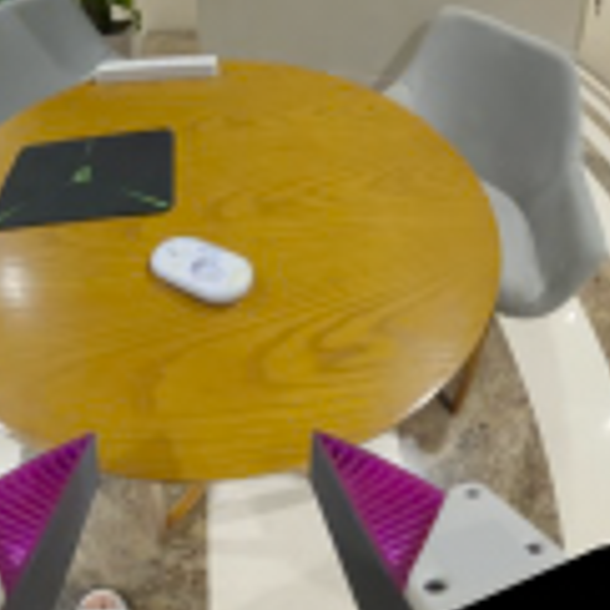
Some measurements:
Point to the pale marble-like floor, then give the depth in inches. x=199, y=572, 35 in
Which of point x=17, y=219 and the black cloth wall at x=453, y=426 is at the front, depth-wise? Black cloth wall not found
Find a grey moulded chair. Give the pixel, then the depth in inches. x=12, y=63, 38 in
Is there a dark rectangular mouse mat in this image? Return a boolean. True
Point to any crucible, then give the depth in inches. Not in this picture
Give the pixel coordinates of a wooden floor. Not in view
